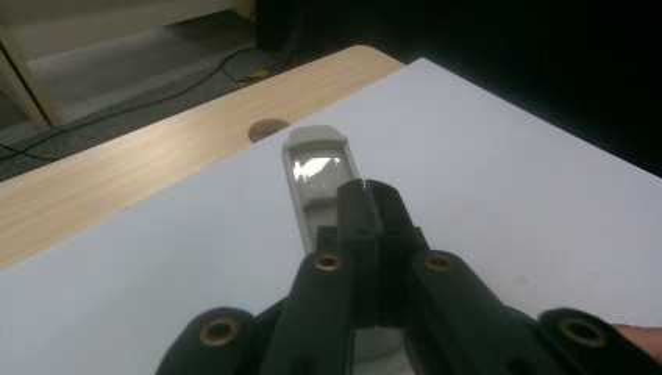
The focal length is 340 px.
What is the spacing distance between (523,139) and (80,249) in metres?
0.415

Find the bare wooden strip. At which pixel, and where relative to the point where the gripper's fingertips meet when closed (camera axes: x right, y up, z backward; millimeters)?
(117, 180), offset (-193, 14, -176)

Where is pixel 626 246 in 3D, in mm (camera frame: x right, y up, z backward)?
(250, -49, -284)

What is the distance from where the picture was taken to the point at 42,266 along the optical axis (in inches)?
8.30

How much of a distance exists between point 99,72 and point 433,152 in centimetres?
166.4

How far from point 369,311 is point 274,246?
0.168 meters

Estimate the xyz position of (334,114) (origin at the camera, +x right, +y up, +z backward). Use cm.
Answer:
(0.4, 7.6, -35.6)

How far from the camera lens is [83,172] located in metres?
0.289

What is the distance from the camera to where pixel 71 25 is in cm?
110.9

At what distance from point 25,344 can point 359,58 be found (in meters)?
0.456

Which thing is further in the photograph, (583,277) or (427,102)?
(427,102)

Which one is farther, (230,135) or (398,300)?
(230,135)

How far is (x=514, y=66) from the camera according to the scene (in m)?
0.721

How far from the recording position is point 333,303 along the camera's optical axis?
0.061 m

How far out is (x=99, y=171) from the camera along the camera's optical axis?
0.961ft

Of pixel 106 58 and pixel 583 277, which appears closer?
pixel 583 277

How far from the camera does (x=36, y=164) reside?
1.112 meters

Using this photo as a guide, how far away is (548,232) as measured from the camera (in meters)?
0.285

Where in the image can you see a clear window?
(316, 177)
